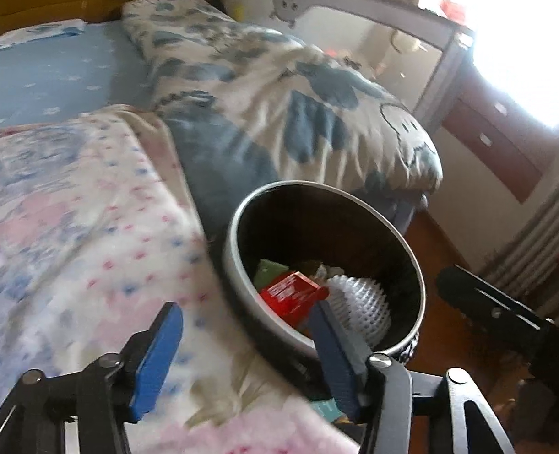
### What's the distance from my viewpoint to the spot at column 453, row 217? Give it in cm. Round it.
Estimated at 139 centimeters.

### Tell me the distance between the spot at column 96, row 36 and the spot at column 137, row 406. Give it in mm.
Around 1700 millimeters, point to point.

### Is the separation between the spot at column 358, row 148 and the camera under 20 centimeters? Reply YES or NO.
NO

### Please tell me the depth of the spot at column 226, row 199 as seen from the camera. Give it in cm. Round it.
Estimated at 32 centimeters.

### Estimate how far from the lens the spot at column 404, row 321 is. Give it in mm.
242 millimeters.

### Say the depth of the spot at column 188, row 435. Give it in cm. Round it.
Its depth is about 13 centimeters.

